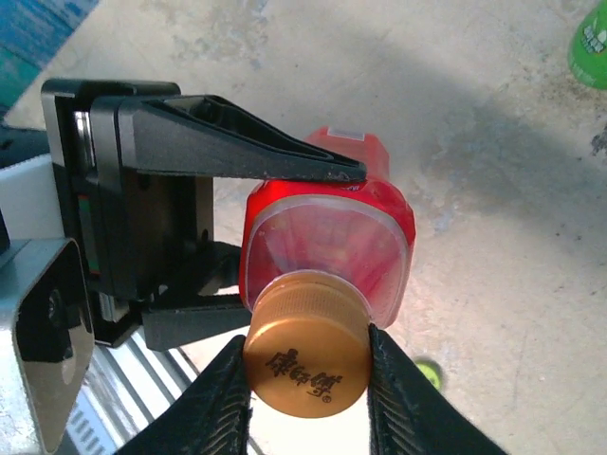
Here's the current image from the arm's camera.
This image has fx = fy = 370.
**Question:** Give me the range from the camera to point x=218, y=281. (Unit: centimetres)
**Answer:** around 16.8 centimetres

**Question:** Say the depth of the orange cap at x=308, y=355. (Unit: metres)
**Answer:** around 0.085 metres

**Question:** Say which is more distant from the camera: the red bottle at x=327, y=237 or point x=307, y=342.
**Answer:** the red bottle at x=327, y=237

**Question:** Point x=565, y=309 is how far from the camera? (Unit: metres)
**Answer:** around 0.281 metres

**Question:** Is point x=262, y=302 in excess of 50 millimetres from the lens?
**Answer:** yes

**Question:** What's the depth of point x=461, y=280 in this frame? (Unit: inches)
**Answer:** around 12.1 inches

